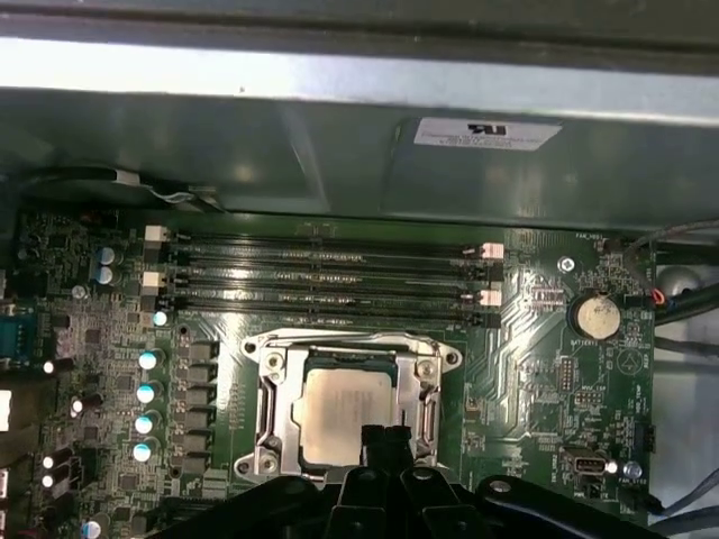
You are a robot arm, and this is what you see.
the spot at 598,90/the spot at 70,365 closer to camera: spot at 598,90
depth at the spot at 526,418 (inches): 8.2
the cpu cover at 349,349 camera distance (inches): 8.0
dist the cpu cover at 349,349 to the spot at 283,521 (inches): 4.2
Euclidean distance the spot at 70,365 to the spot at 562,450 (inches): 9.2
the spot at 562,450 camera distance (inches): 8.1
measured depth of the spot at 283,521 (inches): 3.8
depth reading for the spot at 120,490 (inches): 8.1
